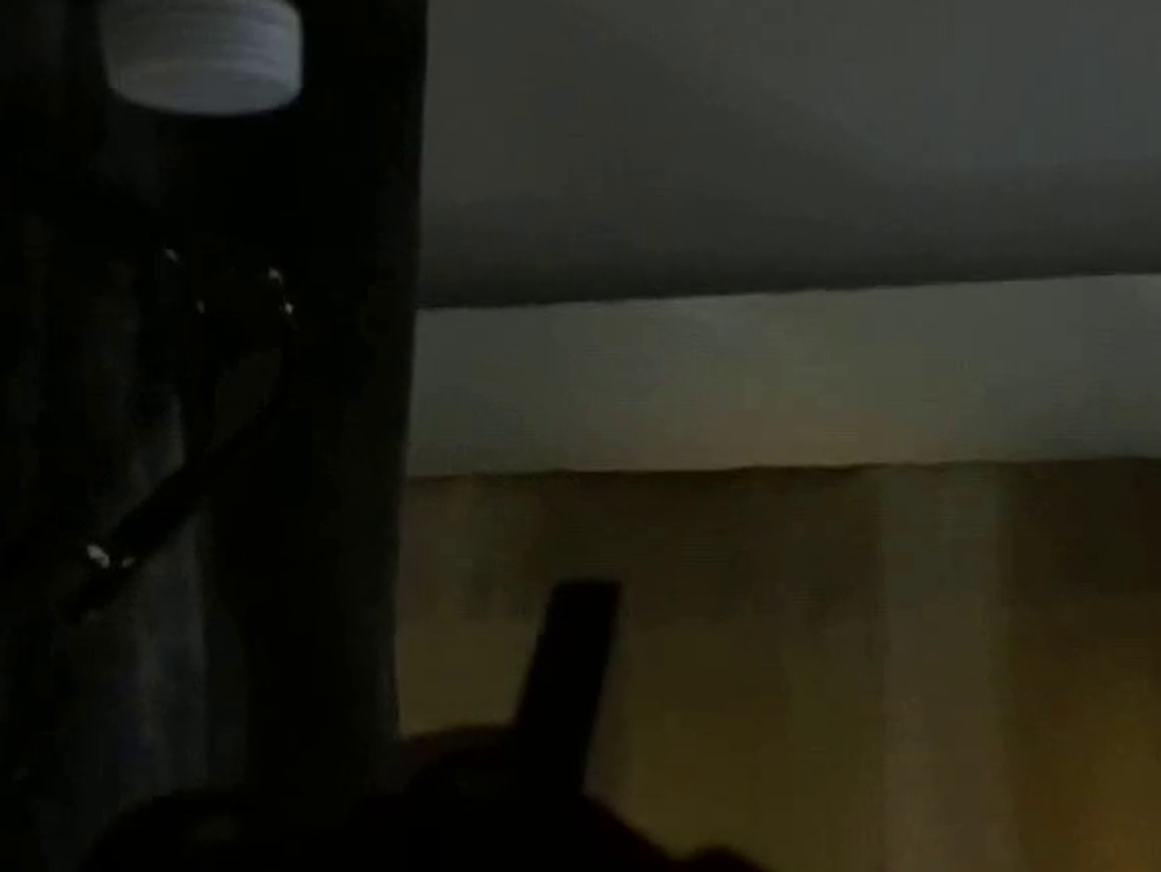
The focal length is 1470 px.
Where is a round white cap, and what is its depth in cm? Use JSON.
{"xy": [197, 33], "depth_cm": 21.1}
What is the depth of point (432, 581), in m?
0.78
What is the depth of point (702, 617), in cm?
73.4
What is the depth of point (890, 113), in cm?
89.5
